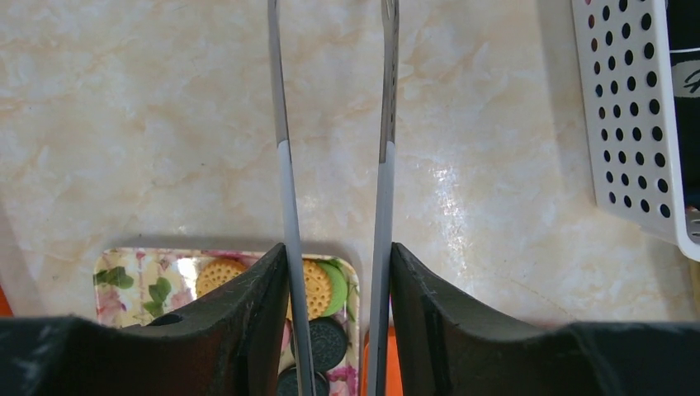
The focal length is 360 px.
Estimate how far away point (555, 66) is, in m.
0.26
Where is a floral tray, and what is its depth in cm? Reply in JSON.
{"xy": [144, 278], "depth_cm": 29.6}
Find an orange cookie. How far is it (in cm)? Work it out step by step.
Location: (222, 270)
Edges: (196, 285), (236, 261)
Apparent size = sqrt((236 - 196)**2 + (285 - 261)**2) = 47 px
Real size ~ 3.9 cm
Depth = focal length * real size / apparent size = 360 * 3.9 / 47 = 29.9 cm
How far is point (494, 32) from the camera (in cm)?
25.5
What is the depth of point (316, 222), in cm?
28.4
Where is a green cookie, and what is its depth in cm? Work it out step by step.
Location: (338, 284)
Edges: (331, 265), (336, 312)
Apparent size = sqrt((336 - 331)**2 + (312 - 265)**2) = 47 px
Real size ~ 3.9 cm
Depth = focal length * real size / apparent size = 360 * 3.9 / 47 = 29.9 cm
